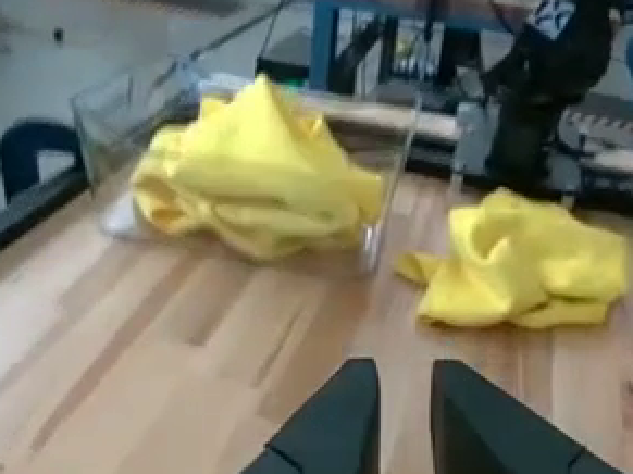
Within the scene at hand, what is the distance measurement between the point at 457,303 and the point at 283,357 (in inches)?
5.12

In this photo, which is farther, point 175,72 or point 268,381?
point 175,72

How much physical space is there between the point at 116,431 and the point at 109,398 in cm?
2.8

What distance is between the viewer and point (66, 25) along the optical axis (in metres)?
4.252

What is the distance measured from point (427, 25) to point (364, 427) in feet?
5.712

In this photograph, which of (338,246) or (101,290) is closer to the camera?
(101,290)

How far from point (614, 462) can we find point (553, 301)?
0.142 meters

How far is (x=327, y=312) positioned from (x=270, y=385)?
9.1 cm

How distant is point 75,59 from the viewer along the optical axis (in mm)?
3745

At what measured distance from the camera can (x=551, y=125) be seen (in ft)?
2.208

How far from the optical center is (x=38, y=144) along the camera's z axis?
25.42 inches

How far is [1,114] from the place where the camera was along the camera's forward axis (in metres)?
3.045

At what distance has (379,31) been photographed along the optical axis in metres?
2.166

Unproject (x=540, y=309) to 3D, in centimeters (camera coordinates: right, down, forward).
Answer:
(16.3, 5.3, 50.2)

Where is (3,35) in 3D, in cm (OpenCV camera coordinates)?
(-171.1, -109.7, 398.2)

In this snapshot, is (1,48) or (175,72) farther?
(1,48)

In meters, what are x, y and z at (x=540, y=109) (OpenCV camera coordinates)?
(0.213, -0.120, 0.664)

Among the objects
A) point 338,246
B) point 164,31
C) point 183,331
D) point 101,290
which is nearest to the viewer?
point 183,331

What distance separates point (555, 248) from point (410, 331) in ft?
0.436

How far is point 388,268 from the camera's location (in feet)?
1.849

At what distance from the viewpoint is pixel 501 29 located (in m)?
1.645

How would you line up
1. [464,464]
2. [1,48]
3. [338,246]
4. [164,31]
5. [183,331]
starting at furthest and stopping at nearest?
[164,31]
[1,48]
[338,246]
[183,331]
[464,464]

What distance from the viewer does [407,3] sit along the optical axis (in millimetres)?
1717
